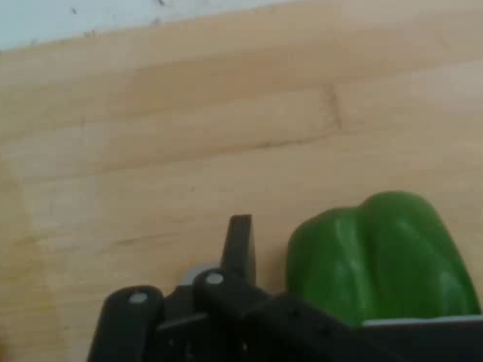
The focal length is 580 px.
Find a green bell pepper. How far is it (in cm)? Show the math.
Position in the image: (379, 260)
Edges: (286, 266), (457, 251)
Size in the image = sqrt((457 - 286)**2 + (266 - 251)**2) = 172 px
Physical size ~ 5.6 cm
Distance = focal length * physical size / size in the image = 580 * 5.6 / 172 = 18.9 cm
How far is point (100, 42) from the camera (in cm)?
28.3
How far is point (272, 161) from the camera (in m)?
0.255
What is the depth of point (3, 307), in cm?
24.6
